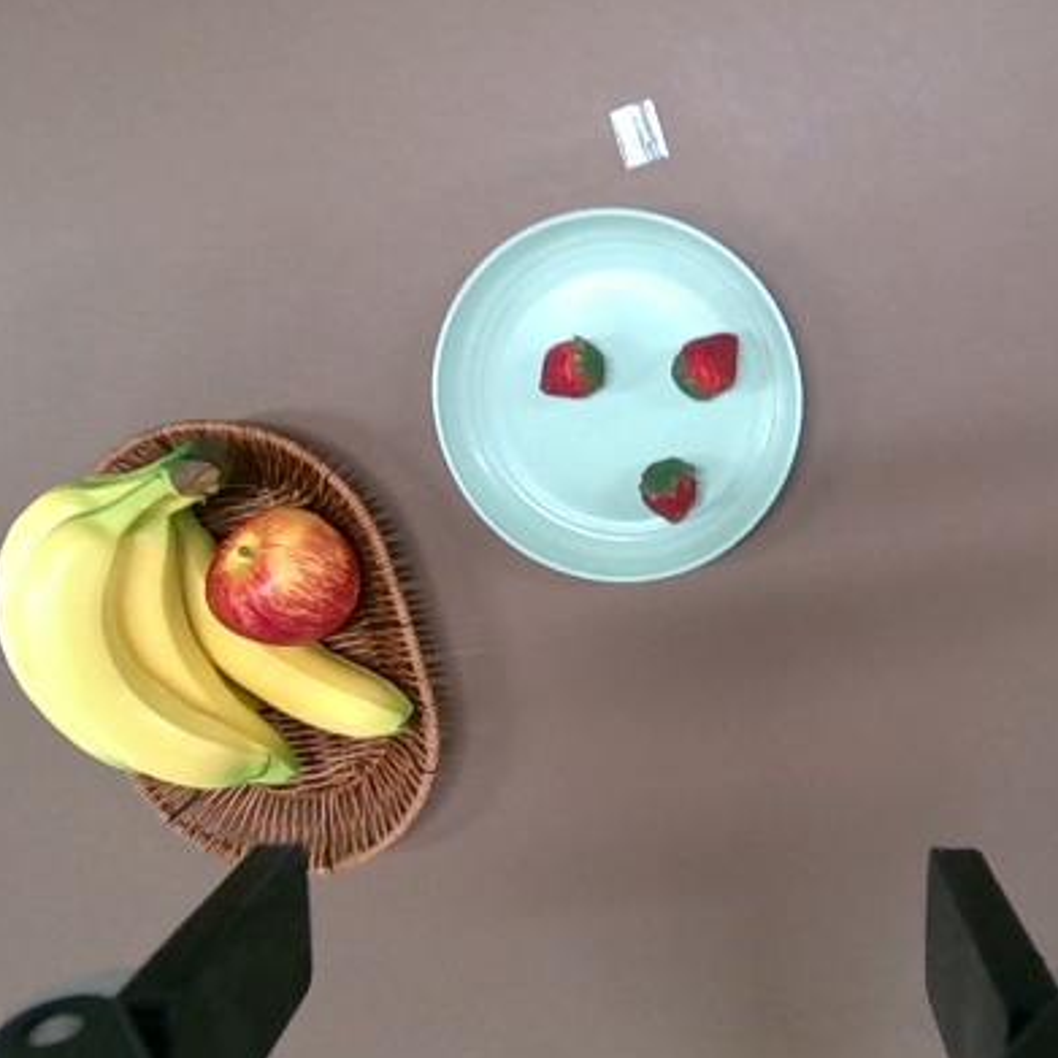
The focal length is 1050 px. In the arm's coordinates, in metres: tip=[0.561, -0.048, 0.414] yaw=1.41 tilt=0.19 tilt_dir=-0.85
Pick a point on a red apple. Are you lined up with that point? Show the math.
Red apple: at (280, 572)
Where the gripper would land: (761, 412)
Offset right in the picture ≈ -0.246 m
Offset up in the picture ≈ -0.073 m
Picture right, in the arm's axes = (cos(yaw), sin(yaw)) = (cos(1.41), sin(1.41)) = (0.160, 0.987)
Picture up, in the arm's axes = (-sin(yaw), cos(yaw)) = (-0.987, 0.160)
Move = offset right × picture right + offset up × picture up = -0.246 × (0.160, 0.987) + (-0.073) × (-0.987, 0.160) = (0.033, -0.254) m
New position = tip + move = (0.561, -0.048) + (0.033, -0.254) = (0.594, -0.302) m
Distance to move = √(0.033² + (-0.254)²) = 0.256 m
Lined up (within 0.02 m)? 0.256 ≥ 0.02, so no
